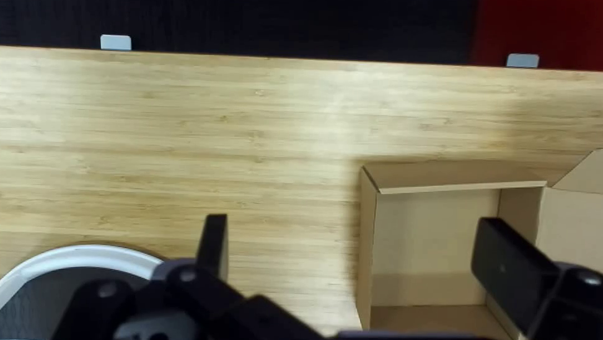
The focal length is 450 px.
The picture puts point (x=462, y=117) at a depth of 18 inches.
Measured in 3D, the distance from point (x=462, y=117) to point (x=572, y=59) is 38 inches.
The camera is separated from point (x=601, y=36) by 48 inches.
The camera's distance to point (x=532, y=12) is greater than its distance to point (x=36, y=113) by 29 inches.
From the viewpoint of this photo, point (x=219, y=85) is 17 inches away.
Point (x=280, y=285) lies at roughly 20 inches from the camera.
